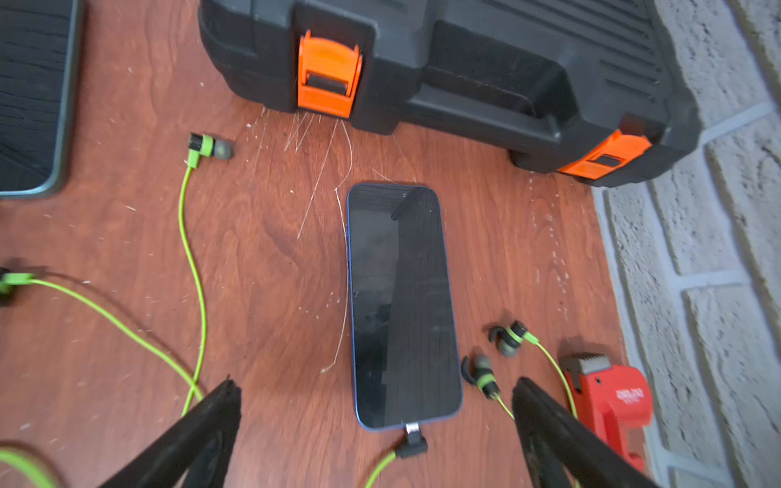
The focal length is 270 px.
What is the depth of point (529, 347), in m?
0.206
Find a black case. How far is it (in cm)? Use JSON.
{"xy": [464, 75], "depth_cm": 19.6}
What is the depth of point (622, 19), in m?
0.216
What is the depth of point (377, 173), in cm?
20.8
